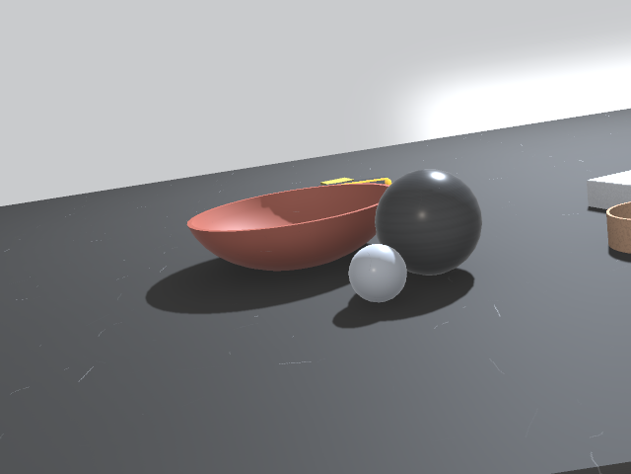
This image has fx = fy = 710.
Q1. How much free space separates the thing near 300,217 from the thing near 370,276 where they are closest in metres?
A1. 0.045

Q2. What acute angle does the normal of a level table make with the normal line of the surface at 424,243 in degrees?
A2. 80

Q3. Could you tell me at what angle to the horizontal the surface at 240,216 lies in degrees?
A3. 59

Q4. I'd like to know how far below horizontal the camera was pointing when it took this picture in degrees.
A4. 12

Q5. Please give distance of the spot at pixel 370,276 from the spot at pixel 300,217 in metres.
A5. 0.188

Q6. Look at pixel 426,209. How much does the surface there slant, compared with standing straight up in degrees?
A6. 26

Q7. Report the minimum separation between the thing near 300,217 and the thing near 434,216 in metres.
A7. 0.014

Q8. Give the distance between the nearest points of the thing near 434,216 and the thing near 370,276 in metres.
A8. 0.007

